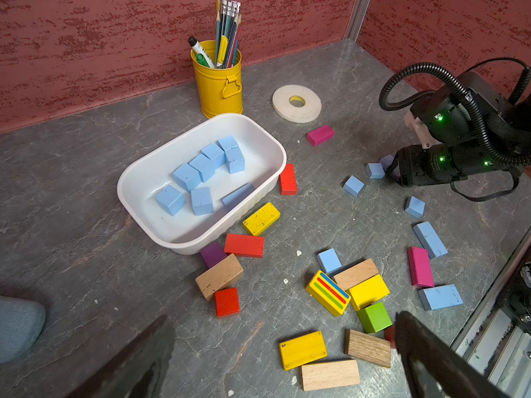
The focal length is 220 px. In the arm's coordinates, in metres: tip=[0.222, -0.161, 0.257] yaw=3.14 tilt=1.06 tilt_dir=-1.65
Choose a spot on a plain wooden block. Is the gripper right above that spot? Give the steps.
Plain wooden block: pixel (328, 375)
Where the gripper would land: (260, 344)
Error right in the picture ≈ 0.087 m
Error up in the picture ≈ -0.032 m
Picture right, in the arm's axes = (cos(yaw), sin(yaw)) = (cos(3.14), sin(3.14)) = (-1.000, 0.002)
Picture up, in the arm's axes = (-sin(yaw), cos(yaw)) = (-0.002, -1.000)
Move = error right × picture right + error up × picture up = 0.087 × (-1.000, 0.002) + (-0.032) × (-0.002, -1.000) = (-0.087, 0.032) m
Goal = tip + move = (0.222, -0.161) + (-0.087, 0.032) = (0.135, -0.129) m
Length of the move = √((-0.087)² + 0.032²) = 0.093 m
Lined up (within 0.02 m)? 0.093 ≥ 0.02, so no
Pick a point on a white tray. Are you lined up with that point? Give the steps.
White tray: pixel (182, 232)
Where the gripper would land: (260, 344)
Error right in the picture ≈ -0.133 m
Error up in the picture ≈ 0.143 m
Picture right, in the arm's axes = (cos(yaw), sin(yaw)) = (cos(3.14), sin(3.14)) = (-1.000, 0.002)
Picture up, in the arm's axes = (-sin(yaw), cos(yaw)) = (-0.002, -1.000)
Move = error right × picture right + error up × picture up = -0.133 × (-1.000, 0.002) + 0.143 × (-0.002, -1.000) = (0.133, -0.143) m
Goal = tip + move = (0.222, -0.161) + (0.133, -0.143) = (0.355, -0.304) m
Length of the move = √(0.133² + (-0.143)²) = 0.195 m
Lined up (within 0.02 m)? 0.195 ≥ 0.02, so no
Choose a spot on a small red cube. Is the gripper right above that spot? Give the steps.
Small red cube: pixel (228, 307)
Where the gripper would land: (260, 344)
Error right in the picture ≈ -0.045 m
Error up in the picture ≈ 0.038 m
Picture right, in the arm's axes = (cos(yaw), sin(yaw)) = (cos(3.14), sin(3.14)) = (-1.000, 0.002)
Picture up, in the arm's axes = (-sin(yaw), cos(yaw)) = (-0.002, -1.000)
Move = error right × picture right + error up × picture up = -0.045 × (-1.000, 0.002) + 0.038 × (-0.002, -1.000) = (0.045, -0.038) m
Goal = tip + move = (0.222, -0.161) + (0.045, -0.038) = (0.267, -0.199) m
Length of the move = √(0.045² + (-0.038)²) = 0.059 m
Lined up (within 0.02 m)? 0.059 ≥ 0.02, so no
